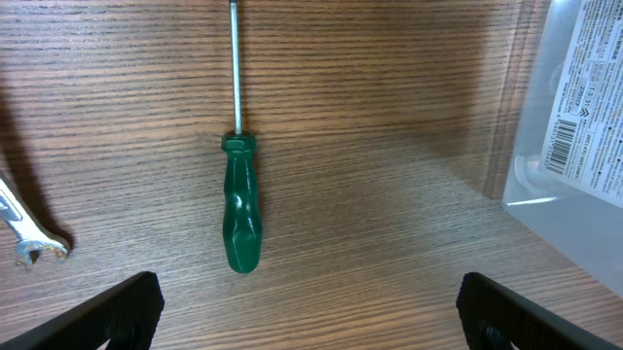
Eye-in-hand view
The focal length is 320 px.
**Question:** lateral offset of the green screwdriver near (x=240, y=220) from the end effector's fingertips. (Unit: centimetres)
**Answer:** 3.3 left

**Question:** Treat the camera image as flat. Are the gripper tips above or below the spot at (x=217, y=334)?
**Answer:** above

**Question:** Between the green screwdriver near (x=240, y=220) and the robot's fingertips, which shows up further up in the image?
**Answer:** the green screwdriver near (x=240, y=220)

